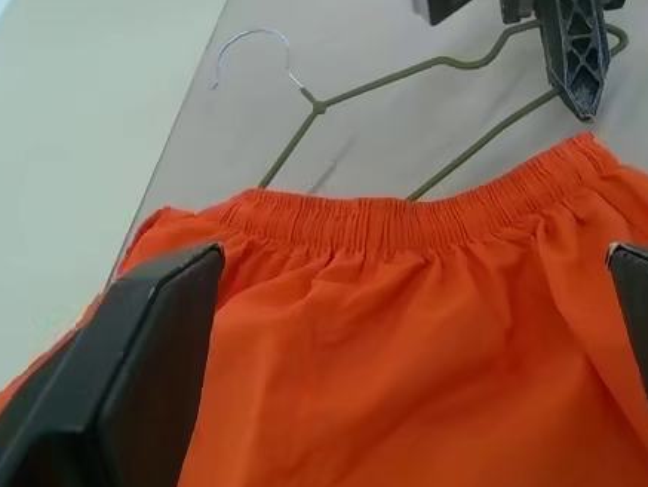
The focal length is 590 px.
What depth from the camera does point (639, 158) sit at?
0.29 meters

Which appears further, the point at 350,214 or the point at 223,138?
the point at 223,138

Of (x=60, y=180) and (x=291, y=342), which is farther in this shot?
(x=60, y=180)

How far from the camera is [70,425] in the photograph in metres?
0.06

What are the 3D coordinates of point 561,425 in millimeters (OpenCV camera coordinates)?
(90, 69, 219)

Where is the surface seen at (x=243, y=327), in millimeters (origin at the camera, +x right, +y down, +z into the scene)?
(-36, 38, 272)

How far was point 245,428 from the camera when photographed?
0.814 feet

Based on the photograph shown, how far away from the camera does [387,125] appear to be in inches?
14.82

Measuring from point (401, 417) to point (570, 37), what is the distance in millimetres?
206

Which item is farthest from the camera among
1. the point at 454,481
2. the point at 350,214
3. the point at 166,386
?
the point at 350,214

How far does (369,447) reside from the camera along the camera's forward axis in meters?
0.24

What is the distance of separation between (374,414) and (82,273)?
257mm

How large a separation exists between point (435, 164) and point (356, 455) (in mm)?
172

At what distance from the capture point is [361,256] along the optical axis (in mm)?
291

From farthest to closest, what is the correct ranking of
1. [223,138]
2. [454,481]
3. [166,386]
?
1. [223,138]
2. [454,481]
3. [166,386]

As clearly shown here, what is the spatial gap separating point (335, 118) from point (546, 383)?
23.4 cm

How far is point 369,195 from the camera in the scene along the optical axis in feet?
1.12

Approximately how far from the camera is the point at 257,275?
0.996 ft

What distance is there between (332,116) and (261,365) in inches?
7.94

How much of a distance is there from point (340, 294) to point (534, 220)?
0.10 metres

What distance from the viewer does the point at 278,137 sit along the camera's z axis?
0.41 metres

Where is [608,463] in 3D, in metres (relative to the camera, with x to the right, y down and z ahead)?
(0.104, 0.081, 0.209)
